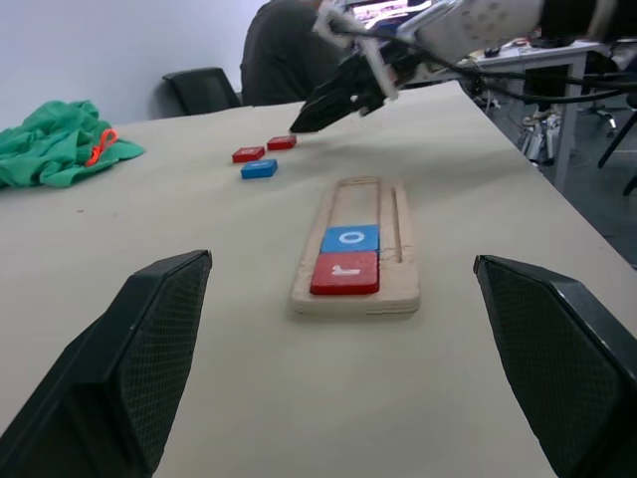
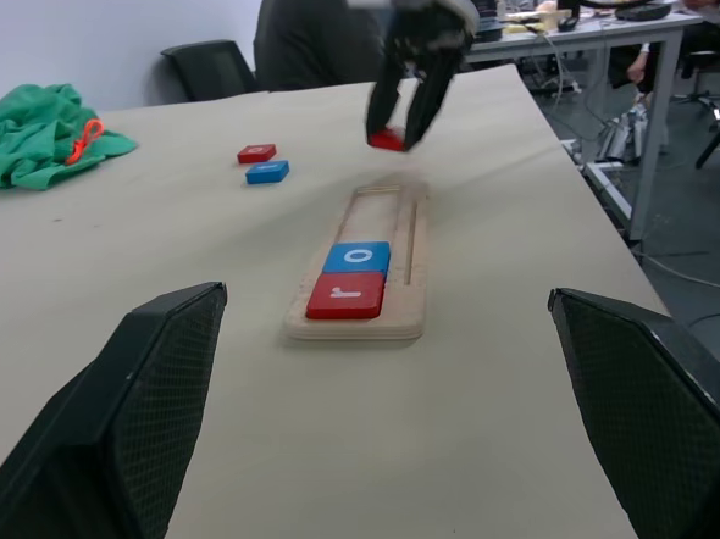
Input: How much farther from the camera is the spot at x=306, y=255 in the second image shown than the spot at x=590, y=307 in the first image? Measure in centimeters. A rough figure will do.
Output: 20
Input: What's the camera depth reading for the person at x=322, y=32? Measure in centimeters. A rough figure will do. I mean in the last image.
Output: 93
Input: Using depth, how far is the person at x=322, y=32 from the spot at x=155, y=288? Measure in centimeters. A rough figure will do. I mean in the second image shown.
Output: 82
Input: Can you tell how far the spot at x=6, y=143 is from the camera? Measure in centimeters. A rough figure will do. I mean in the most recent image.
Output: 47
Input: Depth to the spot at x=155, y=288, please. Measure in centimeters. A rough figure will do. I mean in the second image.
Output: 25
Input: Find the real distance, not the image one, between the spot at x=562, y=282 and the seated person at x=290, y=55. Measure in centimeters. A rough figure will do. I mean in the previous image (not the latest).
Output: 99
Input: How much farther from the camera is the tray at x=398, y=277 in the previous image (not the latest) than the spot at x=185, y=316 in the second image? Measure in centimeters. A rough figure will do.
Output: 10
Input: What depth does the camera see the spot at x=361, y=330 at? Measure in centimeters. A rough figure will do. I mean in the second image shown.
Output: 19
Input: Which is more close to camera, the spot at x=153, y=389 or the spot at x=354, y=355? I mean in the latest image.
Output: spot at x=153, y=389
